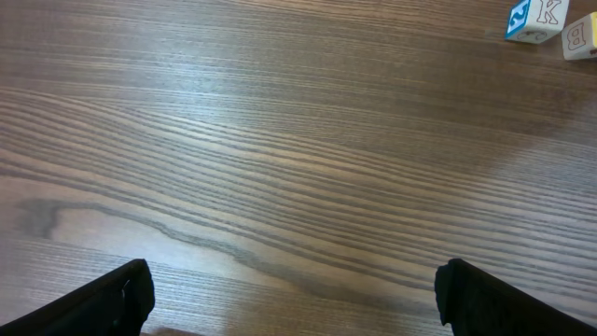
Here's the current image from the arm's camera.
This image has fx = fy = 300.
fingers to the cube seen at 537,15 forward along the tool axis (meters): 0.210
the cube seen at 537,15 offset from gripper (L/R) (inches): right by 7.8
